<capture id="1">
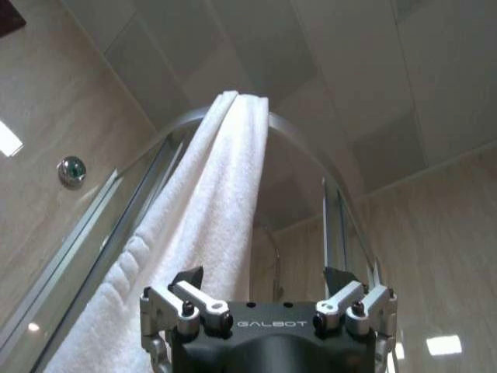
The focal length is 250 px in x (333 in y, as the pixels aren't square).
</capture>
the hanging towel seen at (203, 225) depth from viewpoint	45.7 centimeters
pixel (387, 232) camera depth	116.4 centimeters
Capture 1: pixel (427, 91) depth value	105.7 centimeters
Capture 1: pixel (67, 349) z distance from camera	30.7 centimeters
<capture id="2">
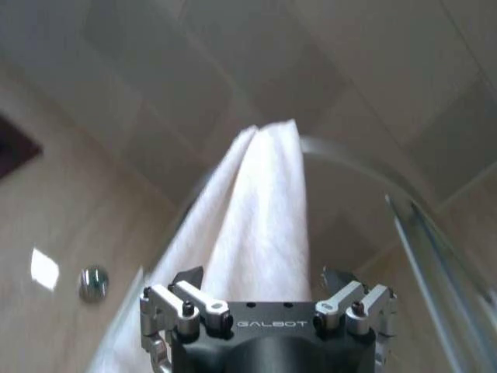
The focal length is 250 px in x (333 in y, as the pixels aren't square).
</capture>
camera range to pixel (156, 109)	109.1 centimeters
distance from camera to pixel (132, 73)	104.5 centimeters
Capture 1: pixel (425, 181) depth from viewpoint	119.9 centimeters
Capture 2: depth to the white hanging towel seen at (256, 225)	37.5 centimeters
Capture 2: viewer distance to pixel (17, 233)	83.1 centimeters
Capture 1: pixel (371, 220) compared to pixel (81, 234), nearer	pixel (81, 234)
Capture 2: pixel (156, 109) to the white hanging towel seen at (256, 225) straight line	87.8 centimeters
